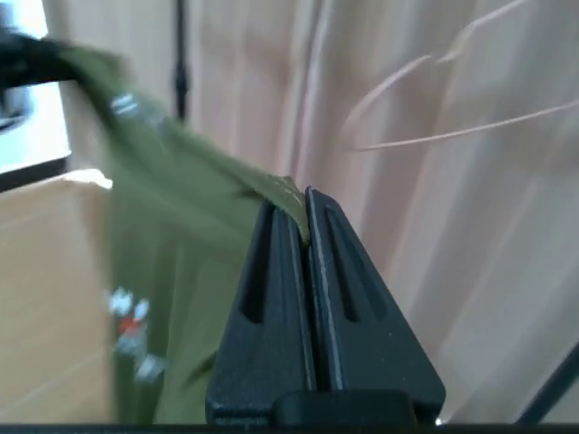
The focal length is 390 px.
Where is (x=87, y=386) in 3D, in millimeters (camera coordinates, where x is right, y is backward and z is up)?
(-527, -995, -443)

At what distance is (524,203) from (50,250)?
145.4 centimetres

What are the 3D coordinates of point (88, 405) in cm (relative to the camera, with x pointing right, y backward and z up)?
(-50.3, -95.5, -47.4)

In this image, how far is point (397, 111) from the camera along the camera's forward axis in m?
0.772

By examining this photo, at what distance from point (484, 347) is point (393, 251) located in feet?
1.001

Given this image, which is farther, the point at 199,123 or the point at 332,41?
the point at 199,123

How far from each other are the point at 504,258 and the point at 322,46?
0.552m

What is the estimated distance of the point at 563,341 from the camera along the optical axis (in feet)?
2.687

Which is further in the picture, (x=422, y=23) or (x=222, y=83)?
(x=222, y=83)

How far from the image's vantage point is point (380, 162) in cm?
83.4

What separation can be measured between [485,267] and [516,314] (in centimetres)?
12.8

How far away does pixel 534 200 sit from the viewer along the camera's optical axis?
725mm

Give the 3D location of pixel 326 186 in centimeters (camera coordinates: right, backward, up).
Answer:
(8.6, -93.5, 7.1)

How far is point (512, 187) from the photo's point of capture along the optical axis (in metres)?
0.732

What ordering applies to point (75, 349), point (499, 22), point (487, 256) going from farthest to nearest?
point (75, 349)
point (487, 256)
point (499, 22)

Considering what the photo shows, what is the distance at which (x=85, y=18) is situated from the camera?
3.632 feet

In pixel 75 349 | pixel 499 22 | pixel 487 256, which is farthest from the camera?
pixel 75 349

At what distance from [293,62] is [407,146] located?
29.8 centimetres

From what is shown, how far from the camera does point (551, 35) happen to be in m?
0.614

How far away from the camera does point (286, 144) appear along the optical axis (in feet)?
3.119

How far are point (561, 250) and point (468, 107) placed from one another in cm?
31.4

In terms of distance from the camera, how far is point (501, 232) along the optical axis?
77.7 centimetres

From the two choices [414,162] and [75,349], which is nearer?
[414,162]
